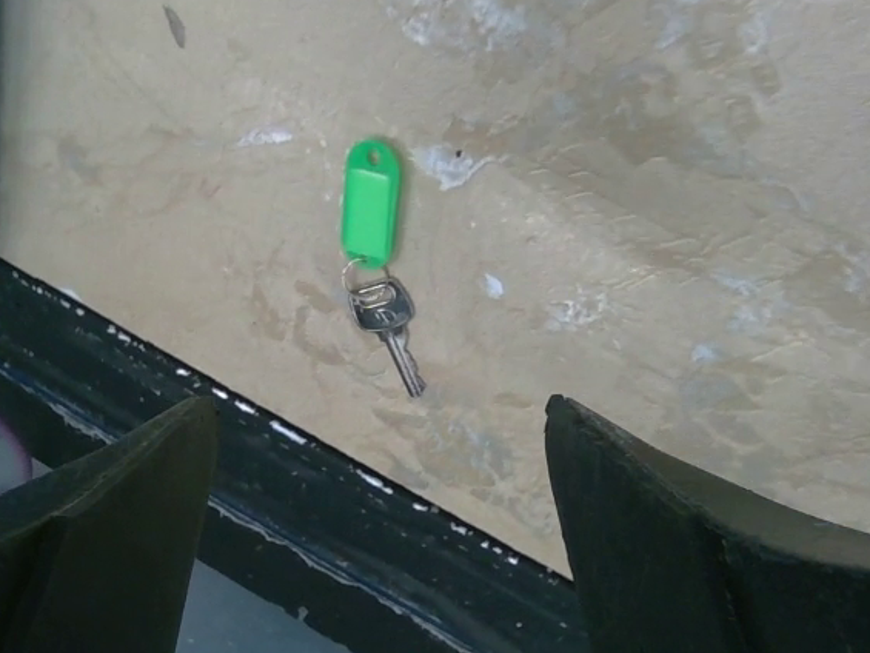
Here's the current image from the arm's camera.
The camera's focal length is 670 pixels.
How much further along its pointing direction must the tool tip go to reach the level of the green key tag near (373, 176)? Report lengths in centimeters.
12.0 cm
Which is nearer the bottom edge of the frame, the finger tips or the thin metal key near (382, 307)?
the finger tips
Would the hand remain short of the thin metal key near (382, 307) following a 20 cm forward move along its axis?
no
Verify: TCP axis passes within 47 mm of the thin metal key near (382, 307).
no
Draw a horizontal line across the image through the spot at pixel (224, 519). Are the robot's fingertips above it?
yes
